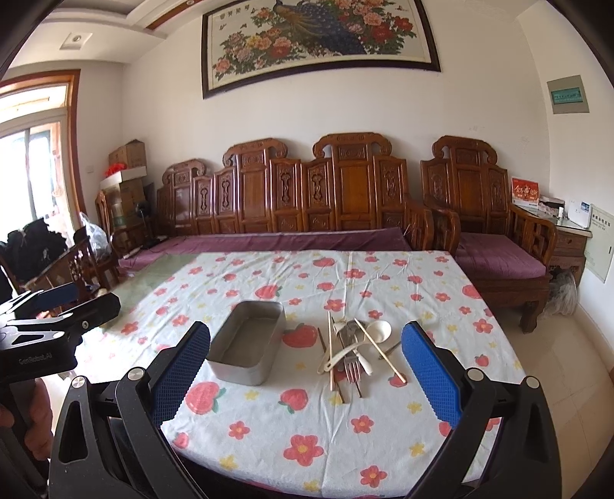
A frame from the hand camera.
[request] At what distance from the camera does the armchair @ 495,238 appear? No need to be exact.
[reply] Around 1129 millimetres
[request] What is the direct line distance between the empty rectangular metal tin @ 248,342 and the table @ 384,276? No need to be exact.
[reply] Around 451 millimetres
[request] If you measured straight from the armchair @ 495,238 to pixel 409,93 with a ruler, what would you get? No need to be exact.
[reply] Around 1100 millimetres
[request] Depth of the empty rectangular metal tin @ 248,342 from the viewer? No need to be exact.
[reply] Around 500 millimetres
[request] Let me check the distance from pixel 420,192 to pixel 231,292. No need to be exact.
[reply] Around 1354 millimetres
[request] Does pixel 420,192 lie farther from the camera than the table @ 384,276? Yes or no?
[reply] Yes
